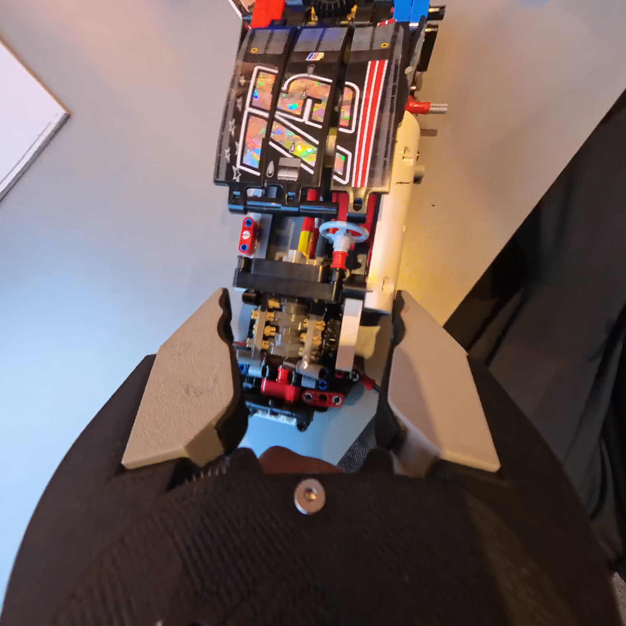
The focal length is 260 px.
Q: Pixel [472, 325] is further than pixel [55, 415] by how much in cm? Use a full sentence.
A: Subtracting the depth of pixel [55, 415] from that of pixel [472, 325] gives 9.2 cm.
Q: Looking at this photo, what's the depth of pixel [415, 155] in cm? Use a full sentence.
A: Pixel [415, 155] lies at roughly 13.3 cm from the camera.
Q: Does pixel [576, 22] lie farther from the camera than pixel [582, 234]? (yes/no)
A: No.
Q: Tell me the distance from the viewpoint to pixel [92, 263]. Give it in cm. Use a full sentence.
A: Pixel [92, 263] is at a depth of 20.6 cm.
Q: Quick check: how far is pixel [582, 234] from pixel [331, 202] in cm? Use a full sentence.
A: From pixel [582, 234] to pixel [331, 202] it is 28.1 cm.
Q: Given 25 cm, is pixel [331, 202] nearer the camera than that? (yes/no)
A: Yes.
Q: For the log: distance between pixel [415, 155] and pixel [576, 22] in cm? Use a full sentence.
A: From pixel [415, 155] to pixel [576, 22] it is 14.8 cm.
